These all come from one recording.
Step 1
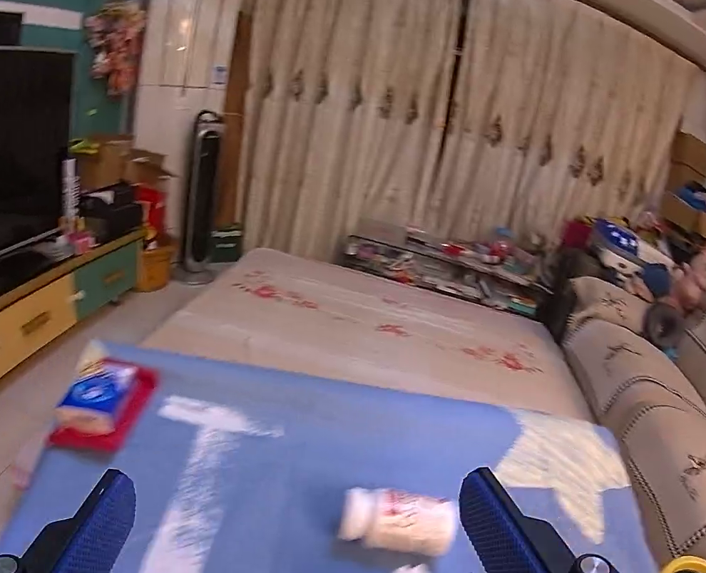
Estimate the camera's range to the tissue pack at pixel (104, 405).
33 cm

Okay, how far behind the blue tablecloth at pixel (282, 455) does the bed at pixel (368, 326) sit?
152 cm

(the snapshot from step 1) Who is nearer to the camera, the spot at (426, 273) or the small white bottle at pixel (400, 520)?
The small white bottle at pixel (400, 520)

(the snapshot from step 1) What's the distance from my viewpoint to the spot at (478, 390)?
160 cm

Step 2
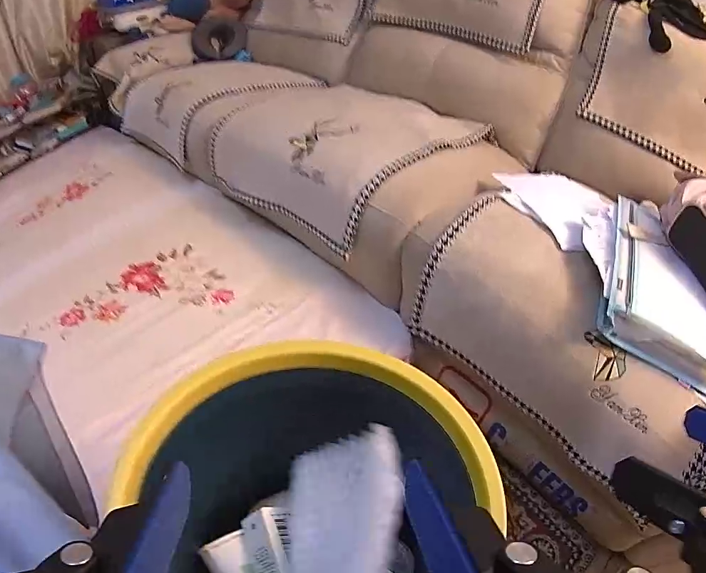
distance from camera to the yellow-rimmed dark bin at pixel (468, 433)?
26 cm

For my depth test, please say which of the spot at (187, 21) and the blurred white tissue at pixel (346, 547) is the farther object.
The spot at (187, 21)

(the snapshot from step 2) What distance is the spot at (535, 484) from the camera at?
84 cm

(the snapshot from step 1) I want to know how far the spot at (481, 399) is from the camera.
155 cm

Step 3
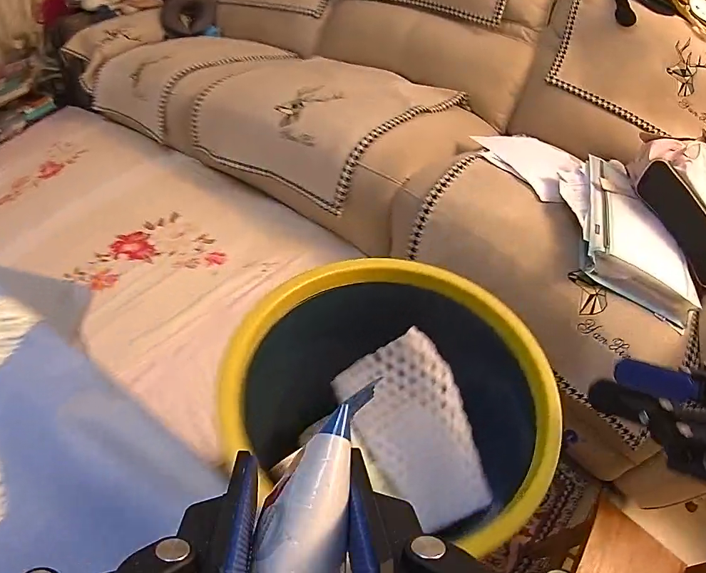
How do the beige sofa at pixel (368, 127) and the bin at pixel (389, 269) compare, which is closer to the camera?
The bin

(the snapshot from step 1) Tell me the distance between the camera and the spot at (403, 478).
37 cm

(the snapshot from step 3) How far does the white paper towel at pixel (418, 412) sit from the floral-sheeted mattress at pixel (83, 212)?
124 cm

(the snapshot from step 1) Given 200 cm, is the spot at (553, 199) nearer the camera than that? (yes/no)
No

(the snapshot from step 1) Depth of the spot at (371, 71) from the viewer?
253 cm

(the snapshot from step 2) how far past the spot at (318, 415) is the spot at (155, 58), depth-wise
122 cm

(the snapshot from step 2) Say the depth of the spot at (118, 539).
7 cm

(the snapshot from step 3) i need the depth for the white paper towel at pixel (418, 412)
31 cm

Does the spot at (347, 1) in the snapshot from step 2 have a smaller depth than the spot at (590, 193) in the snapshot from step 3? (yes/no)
No

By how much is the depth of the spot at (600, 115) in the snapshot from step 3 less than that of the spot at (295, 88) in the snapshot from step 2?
40 cm

